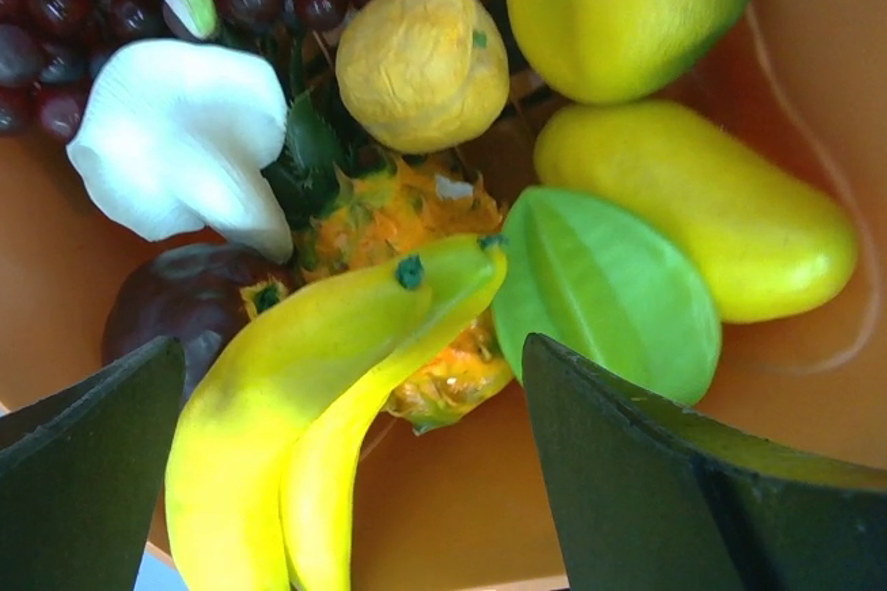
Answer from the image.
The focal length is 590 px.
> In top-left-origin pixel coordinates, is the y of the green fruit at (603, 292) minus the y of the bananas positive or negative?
negative
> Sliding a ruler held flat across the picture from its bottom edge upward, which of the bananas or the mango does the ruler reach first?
the bananas
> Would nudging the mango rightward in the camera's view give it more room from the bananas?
yes
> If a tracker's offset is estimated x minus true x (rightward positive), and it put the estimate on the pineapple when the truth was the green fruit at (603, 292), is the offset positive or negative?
negative
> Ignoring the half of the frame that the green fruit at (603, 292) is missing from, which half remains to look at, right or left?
right
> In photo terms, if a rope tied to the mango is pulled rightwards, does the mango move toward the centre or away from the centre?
away from the centre
